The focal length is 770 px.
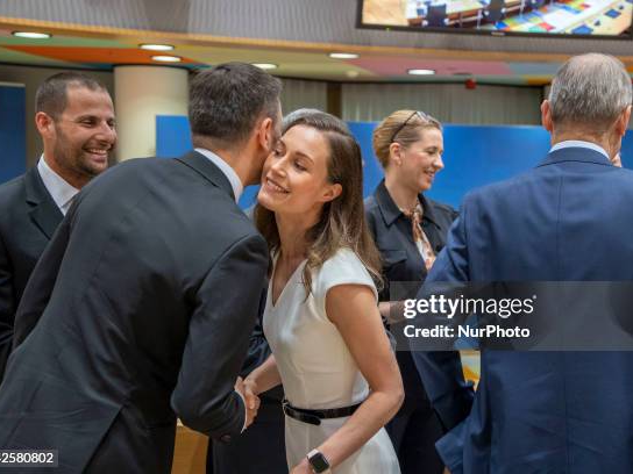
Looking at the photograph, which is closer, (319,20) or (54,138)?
(54,138)

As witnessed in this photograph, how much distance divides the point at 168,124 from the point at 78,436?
5.26m

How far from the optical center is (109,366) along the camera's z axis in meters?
1.43

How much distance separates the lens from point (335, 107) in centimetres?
947

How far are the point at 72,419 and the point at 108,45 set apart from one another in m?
5.13

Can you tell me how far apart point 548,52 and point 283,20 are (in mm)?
1831

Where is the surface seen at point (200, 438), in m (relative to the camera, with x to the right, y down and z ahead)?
(-0.40, 0.70, 2.70)

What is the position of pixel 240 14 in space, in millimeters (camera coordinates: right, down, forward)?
(-476, -1392, 4834)

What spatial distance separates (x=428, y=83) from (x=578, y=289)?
8.17 meters

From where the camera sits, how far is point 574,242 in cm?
164

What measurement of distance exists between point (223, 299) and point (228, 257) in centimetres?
8

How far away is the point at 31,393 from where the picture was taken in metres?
1.45

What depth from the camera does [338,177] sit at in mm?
1920

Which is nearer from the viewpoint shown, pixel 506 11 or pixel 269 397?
pixel 269 397

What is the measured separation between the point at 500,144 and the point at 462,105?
3220mm

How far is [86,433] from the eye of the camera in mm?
1421

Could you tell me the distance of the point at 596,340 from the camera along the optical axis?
1.66 m

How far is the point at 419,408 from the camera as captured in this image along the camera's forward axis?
2750 millimetres

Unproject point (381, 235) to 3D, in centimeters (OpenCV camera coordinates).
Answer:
(25, -1, 297)

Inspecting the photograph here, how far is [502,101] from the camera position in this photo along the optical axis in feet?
32.3

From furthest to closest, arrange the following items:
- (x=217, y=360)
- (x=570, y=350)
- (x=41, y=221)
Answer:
(x=41, y=221) > (x=570, y=350) > (x=217, y=360)

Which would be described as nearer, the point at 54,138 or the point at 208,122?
the point at 208,122

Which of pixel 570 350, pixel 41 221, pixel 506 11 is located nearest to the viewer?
pixel 570 350
